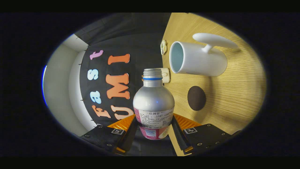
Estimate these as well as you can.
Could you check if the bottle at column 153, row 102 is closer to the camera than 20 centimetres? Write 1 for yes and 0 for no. 1
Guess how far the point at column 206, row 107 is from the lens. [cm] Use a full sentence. From the viewpoint of this photo, the point at column 206, row 107 is 14.1 centimetres away.
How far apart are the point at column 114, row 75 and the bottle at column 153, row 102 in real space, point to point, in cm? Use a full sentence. The segment joining the point at column 114, row 75 and the bottle at column 153, row 102 has a length of 73.8 centimetres.
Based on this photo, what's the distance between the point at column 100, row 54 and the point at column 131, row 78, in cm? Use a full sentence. A straight line from the point at column 100, row 54 to the point at column 131, row 78 would be 50.7 centimetres long.
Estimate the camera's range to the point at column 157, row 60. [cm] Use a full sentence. In this image, the depth of the point at column 157, row 60 is roughly 69.2 centimetres.
